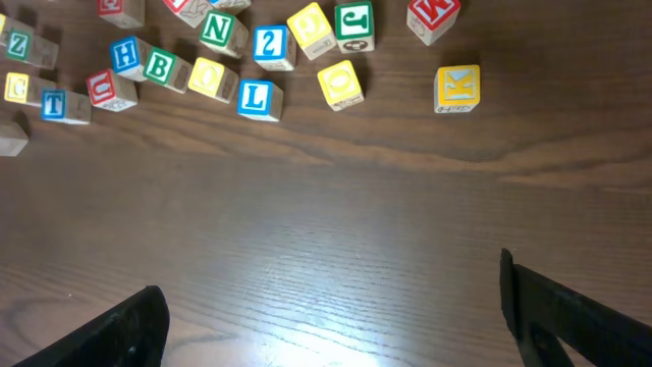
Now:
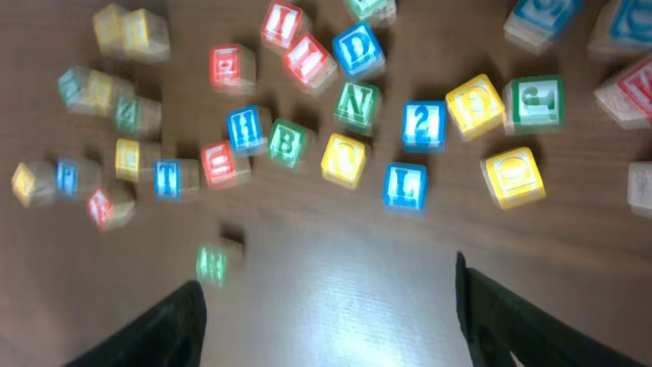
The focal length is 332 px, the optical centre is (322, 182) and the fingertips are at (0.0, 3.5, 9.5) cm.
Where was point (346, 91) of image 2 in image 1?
[210, 20]
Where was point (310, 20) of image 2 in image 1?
out of view
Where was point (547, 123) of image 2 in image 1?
[363, 40]
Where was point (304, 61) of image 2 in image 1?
out of view
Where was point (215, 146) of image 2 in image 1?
[99, 74]
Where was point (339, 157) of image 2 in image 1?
[203, 79]
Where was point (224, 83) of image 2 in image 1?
[111, 20]
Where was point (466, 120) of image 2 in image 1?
[303, 40]
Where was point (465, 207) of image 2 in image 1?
[313, 123]
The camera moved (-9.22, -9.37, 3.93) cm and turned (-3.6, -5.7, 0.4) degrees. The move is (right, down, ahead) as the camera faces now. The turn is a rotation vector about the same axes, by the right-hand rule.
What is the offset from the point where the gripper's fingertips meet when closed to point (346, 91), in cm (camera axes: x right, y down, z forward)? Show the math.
In image 1: (210, 20)
Lens distortion: small
Without the rotation = (210, 20) rotated by (3.6, 5.7, -0.4) degrees = (241, -1)
Disparity in x = 241 - 346 = -105 px
Pixels from centre = 241 - 322 = -81 px
Depth = (focal length * move right - pixels from centre * move ahead) / disparity = (332 * (-9.22) - (-81) * 3.93) / (-105) = (-3061.04 - (-318.33)) / (-105) = -2742.71 / (-105) = 26.1 cm
Right of the camera = (x - centre x) * depth / focal length = (346 - 322) * 26.1 / 332 = 1.9 cm
Down from the camera = (y - centre y) * depth / focal length = (91 - 182) * 26.1 / 332 = -7.2 cm
From the fingertips = (right, down, depth) - fingertips = (1.9, -7.2, 26.1) - (0.0, 3.5, 9.5) = (1.9, -10.7, 16.6) cm
If I closed now, would that point be between the fingertips? no
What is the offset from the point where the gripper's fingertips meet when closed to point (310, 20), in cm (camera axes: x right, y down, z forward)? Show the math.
In image 1: out of view, so can't triangulate
Depth by eye: about 28.6 cm
Right of the camera = (x - centre x) * depth / focal length = (310 - 322) * 28.6 / 332 = -1.0 cm
Down from the camera = (y - centre y) * depth / focal length = (20 - 182) * 28.6 / 332 = -14.0 cm
From the fingertips = (right, down, depth) - fingertips = (-1.0, -14.0, 28.6) - (0.0, 3.5, 9.5) = (-1.0, -17.5, 19.1) cm
If I closed now, would that point be between the fingertips? no
